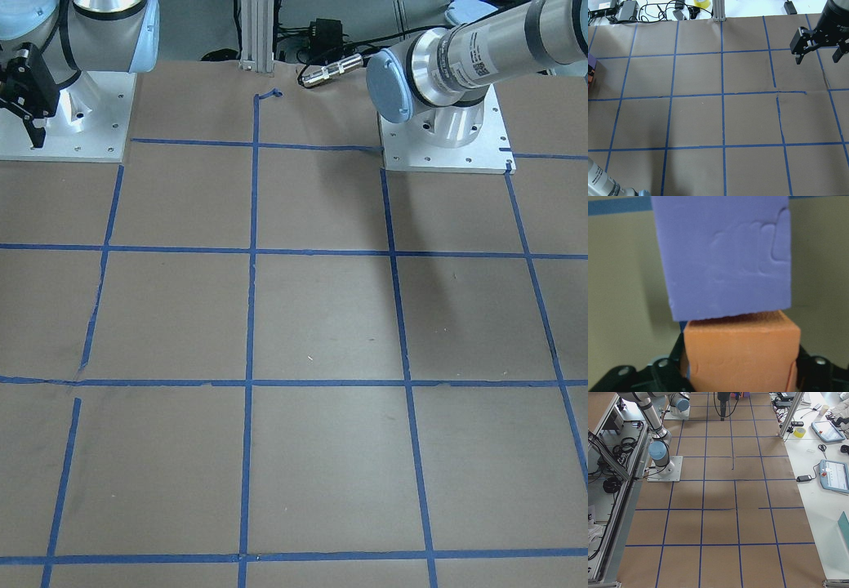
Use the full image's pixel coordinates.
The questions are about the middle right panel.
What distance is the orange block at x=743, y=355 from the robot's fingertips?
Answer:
0.061 m.
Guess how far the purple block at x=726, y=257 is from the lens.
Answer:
0.076 m.
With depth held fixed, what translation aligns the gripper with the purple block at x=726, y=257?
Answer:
Left: 0.008 m / up: 0.069 m.
